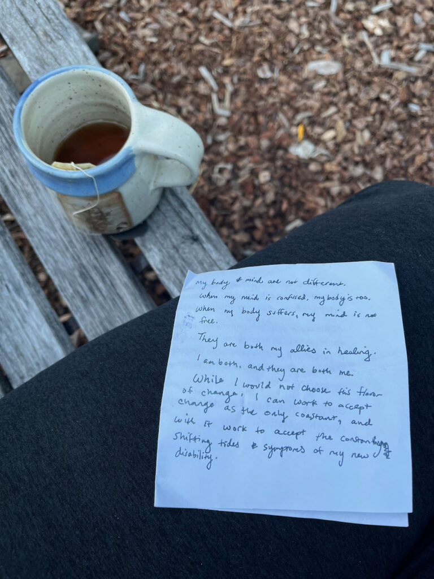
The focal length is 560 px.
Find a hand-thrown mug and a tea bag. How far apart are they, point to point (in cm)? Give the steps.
Hand-thrown mug: at (121, 172), depth: about 39.5 cm
Tea bag: at (72, 166), depth: about 38.6 cm
Difference in the image plane: about 3.3 cm
Depth difference = 39.5 - 38.6 = 0.9 cm
Distance = sqrt(difference in the image plane^2 + depth difference^2) = sqrt(3.3^2 + 0.9^2) = 3.4 cm
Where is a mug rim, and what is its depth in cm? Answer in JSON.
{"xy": [48, 167], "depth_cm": 37.9}
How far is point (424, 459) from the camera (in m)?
0.364
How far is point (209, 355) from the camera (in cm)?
39.5
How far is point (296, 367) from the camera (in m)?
0.381
